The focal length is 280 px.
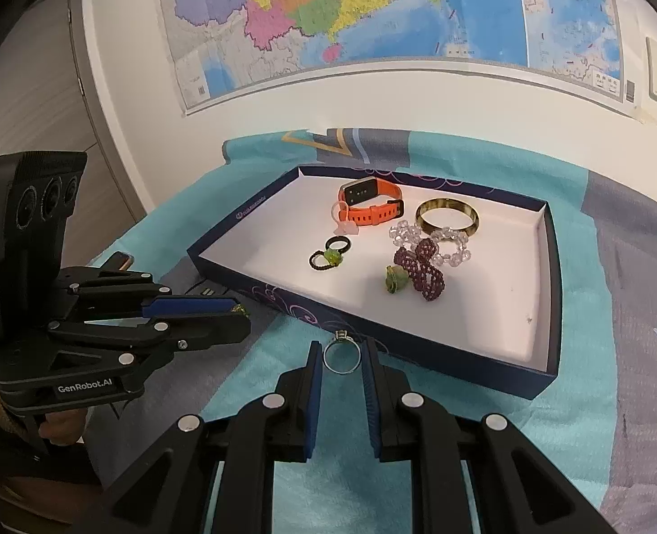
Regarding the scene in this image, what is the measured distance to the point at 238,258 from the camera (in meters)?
0.262

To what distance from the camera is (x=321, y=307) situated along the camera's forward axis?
0.528 feet

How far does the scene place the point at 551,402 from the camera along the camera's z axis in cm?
10.5

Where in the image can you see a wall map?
(384, 15)

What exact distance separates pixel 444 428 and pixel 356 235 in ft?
0.667

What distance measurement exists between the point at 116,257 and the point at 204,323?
0.335 metres

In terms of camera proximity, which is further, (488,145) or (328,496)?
(488,145)

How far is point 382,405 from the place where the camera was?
0.076m

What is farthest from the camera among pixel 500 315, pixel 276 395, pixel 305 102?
pixel 305 102

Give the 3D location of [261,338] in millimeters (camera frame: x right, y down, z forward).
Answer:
(-48, 51, 188)

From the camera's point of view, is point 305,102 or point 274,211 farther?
point 305,102

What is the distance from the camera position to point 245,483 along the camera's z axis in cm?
4.6

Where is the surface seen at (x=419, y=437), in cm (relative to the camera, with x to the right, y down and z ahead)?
(2.4, 4.6, 6.0)

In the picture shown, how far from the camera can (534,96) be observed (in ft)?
0.705

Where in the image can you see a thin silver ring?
(341, 358)

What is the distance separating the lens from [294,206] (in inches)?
12.29

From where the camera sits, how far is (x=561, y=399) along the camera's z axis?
0.338 ft

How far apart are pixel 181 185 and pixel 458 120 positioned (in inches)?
36.31

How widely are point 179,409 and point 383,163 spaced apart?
39.4cm
